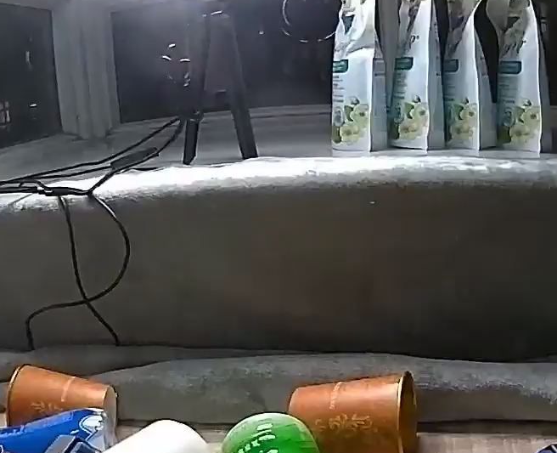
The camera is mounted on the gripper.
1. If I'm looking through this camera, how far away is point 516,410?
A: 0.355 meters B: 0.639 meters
A
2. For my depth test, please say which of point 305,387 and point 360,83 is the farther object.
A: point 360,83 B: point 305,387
A
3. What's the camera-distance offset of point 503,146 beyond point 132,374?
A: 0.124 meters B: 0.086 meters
A
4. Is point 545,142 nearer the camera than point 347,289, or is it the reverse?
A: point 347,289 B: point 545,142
A
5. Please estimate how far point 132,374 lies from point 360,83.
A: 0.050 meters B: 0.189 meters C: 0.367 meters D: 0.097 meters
C
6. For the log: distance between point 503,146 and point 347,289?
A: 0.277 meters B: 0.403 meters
A
